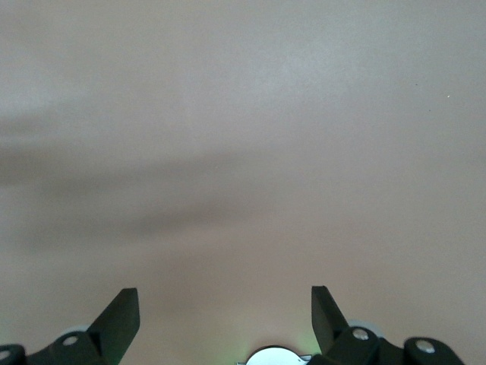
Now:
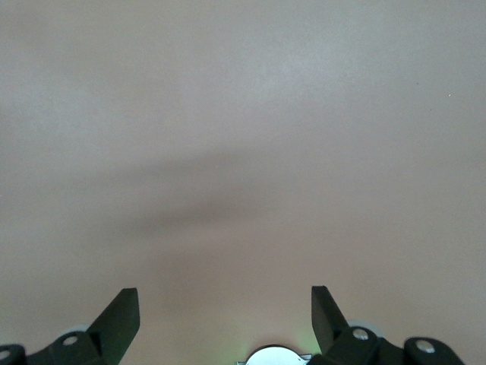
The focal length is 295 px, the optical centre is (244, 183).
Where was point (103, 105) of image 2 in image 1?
[103, 106]
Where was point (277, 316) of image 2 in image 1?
[277, 317]
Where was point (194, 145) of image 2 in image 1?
[193, 146]
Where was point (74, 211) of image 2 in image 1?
[74, 212]
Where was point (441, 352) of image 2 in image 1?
on the gripper
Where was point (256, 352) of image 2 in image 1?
[256, 353]
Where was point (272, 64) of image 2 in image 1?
[271, 65]
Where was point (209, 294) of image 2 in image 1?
[209, 295]
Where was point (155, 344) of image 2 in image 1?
[155, 344]
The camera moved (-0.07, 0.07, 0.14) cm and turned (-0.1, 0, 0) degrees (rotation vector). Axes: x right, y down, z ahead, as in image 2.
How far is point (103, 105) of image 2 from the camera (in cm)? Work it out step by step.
Same point in image 1: (103, 106)
Lens distortion: small
With the camera's turn undone = (103, 106) rotated by (0.1, 0, 0) degrees = (103, 105)
Shift in x = 103 - 103 = 0 px, too small to triangulate
Estimated depth ~ 57.0 cm
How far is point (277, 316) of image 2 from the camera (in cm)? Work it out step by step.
Same point in image 1: (277, 317)
Lens distortion: small
With the camera's turn undone = (277, 317) rotated by (0.1, 0, 0) degrees = (277, 316)
Shift in x = 277 - 277 = 0 px, too small to triangulate
Estimated depth ~ 68.6 cm
